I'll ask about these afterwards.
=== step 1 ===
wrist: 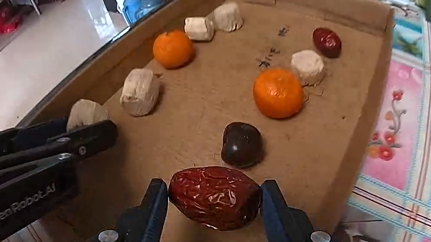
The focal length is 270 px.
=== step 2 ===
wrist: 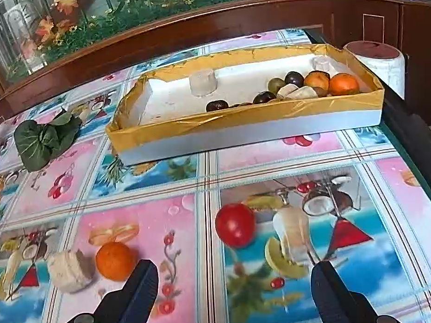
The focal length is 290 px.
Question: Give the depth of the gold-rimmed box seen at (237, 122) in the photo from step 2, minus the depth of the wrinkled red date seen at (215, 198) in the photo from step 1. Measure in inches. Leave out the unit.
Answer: 6.2

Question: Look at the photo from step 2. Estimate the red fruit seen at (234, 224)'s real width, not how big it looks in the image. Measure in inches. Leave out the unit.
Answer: 1.1

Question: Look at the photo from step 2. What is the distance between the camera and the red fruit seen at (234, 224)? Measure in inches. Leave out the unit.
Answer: 7.7

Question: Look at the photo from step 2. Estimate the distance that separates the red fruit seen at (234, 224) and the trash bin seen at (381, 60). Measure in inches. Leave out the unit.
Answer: 39.5

